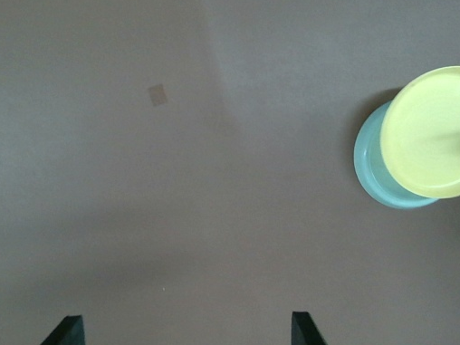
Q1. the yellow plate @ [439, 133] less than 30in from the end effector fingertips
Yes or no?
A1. Yes.

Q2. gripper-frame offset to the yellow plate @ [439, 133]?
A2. 12.2in to the right, 4.2in up and 12.0in forward.

